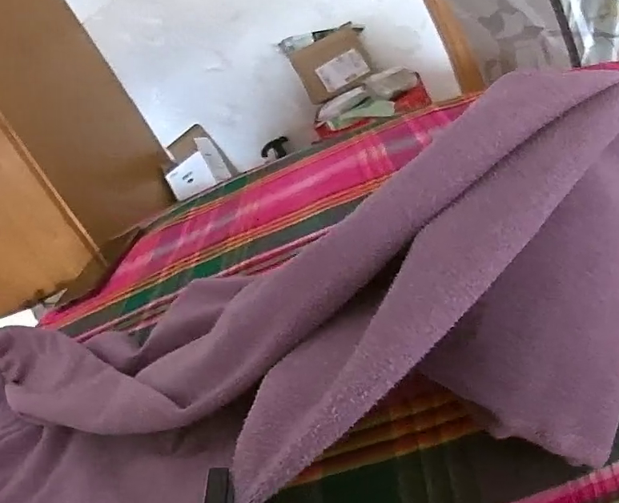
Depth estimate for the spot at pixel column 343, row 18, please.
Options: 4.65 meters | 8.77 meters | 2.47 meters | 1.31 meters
1.31 meters
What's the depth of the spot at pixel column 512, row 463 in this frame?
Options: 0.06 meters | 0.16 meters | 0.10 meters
0.16 meters
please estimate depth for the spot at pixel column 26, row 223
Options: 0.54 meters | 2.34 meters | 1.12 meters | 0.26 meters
1.12 meters
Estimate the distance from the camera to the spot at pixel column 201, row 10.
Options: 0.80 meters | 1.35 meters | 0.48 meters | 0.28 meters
1.35 meters
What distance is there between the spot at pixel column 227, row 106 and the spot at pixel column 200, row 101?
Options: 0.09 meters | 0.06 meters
0.09 meters
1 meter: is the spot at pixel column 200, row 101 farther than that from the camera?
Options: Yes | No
Yes
